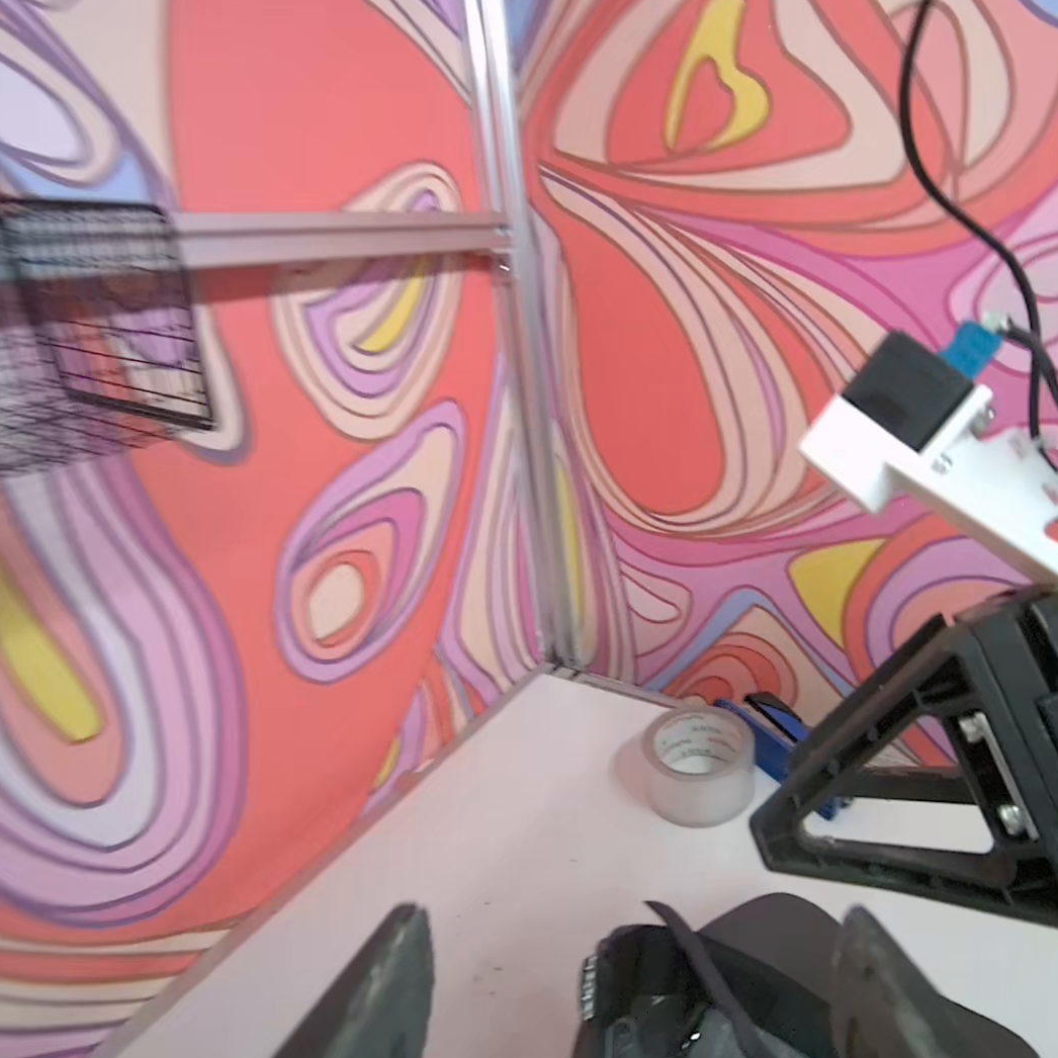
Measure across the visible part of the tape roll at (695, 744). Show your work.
True span ≈ 10.3 cm
Edges: (696, 707), (696, 826)
Span in pixels = 826 - 707 = 119 px
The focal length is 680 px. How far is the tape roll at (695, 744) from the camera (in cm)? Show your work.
Distance from the camera = focal length · true span / span in pixels = 680 · 10.3 / 119 = 58.9 cm
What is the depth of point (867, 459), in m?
0.211
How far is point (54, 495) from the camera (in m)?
0.418
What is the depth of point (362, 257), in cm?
54.1
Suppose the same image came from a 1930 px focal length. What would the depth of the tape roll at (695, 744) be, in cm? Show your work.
Distance from the camera = focal length · true span / span in pixels = 1930 · 10.3 / 119 = 167.1 cm
